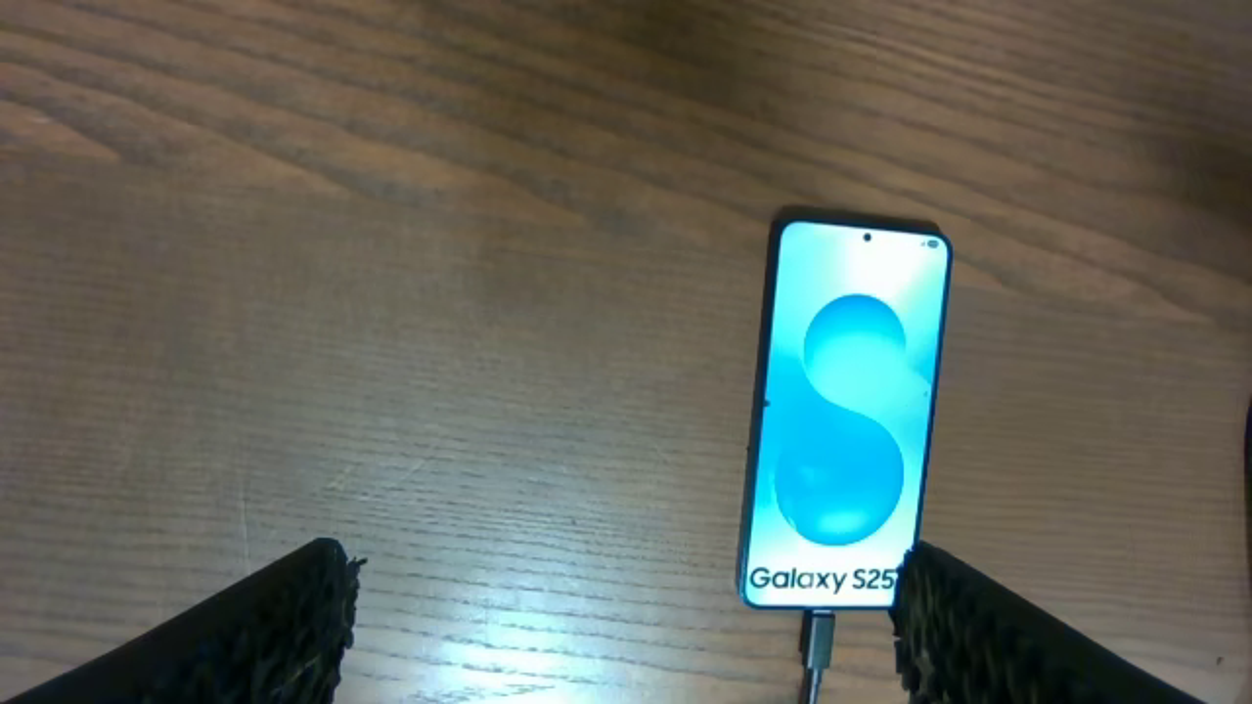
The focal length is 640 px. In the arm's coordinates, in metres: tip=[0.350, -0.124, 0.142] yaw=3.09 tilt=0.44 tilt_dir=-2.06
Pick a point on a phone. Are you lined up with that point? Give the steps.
Phone: at (857, 272)
Going straight down, the gripper lands at: (549, 415)
Gap right in the picture ≈ 0.120 m
Gap up in the picture ≈ 0.057 m
Picture right, in the arm's axes = (cos(yaw), sin(yaw)) = (cos(3.09), sin(3.09)) = (-0.999, 0.052)
Picture up, in the arm's axes = (-sin(yaw), cos(yaw)) = (-0.052, -0.999)
Move = gap right × picture right + gap up × picture up = 0.120 × (-0.999, 0.052) + 0.057 × (-0.052, -0.999) = (-0.123, -0.051) m
Goal = tip + move = (0.350, -0.124) + (-0.123, -0.051) = (0.227, -0.175) m
Length of the move = √((-0.123)² + (-0.051)²) = 0.133 m
Lined up (within 0.02 m)? 0.133 ≥ 0.02, so no
